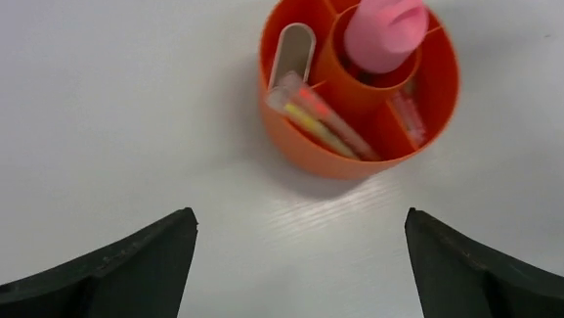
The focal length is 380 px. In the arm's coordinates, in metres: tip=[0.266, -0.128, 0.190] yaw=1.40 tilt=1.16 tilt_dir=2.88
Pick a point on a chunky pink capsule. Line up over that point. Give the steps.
Chunky pink capsule: pixel (384, 28)
Where the gripper would land: (267, 252)
Offset right in the picture ≈ 0.055 m
Offset up in the picture ≈ 0.117 m
Picture right, in the arm's axes = (cos(yaw), sin(yaw)) = (cos(1.40), sin(1.40)) = (0.170, 0.985)
Picture up, in the arm's axes = (-sin(yaw), cos(yaw)) = (-0.985, 0.170)
Move = offset right × picture right + offset up × picture up = 0.055 × (0.170, 0.985) + 0.117 × (-0.985, 0.170) = (-0.106, 0.074) m
Goal = tip + move = (0.266, -0.128) + (-0.106, 0.074) = (0.160, -0.054) m
Distance to move = √((-0.106)² + 0.074²) = 0.129 m
Lined up before moving (within 0.02 m)? 0.129 ≥ 0.02, so no
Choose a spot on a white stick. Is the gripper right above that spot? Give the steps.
White stick: pixel (291, 51)
Where the gripper would land: (267, 252)
Offset right in the picture ≈ 0.011 m
Offset up in the picture ≈ 0.148 m
Picture right, in the arm's axes = (cos(yaw), sin(yaw)) = (cos(1.40), sin(1.40)) = (0.170, 0.985)
Picture up, in the arm's axes = (-sin(yaw), cos(yaw)) = (-0.985, 0.170)
Move = offset right × picture right + offset up × picture up = 0.011 × (0.170, 0.985) + 0.148 × (-0.985, 0.170) = (-0.144, 0.036) m
Goal = tip + move = (0.266, -0.128) + (-0.144, 0.036) = (0.122, -0.092) m
Distance to move = √((-0.144)² + 0.036²) = 0.148 m
Lined up (within 0.02 m)? 0.148 ≥ 0.02, so no
